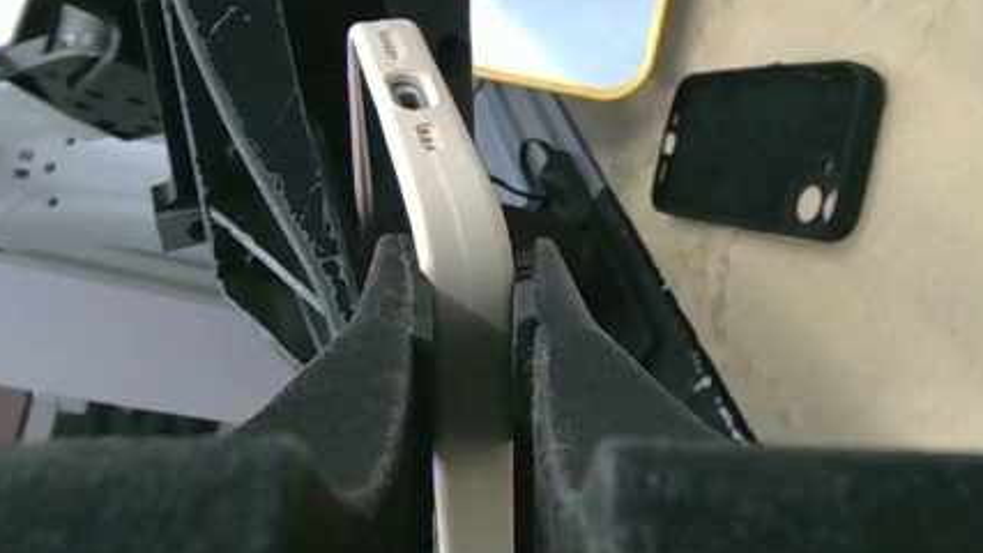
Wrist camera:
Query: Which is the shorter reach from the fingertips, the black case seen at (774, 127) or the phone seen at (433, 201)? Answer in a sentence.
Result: Go with the phone.
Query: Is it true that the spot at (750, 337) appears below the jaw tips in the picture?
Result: Yes.
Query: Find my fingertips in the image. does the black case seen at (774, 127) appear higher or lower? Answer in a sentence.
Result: In the image, the black case seen at (774, 127) appears higher than the fingertips.
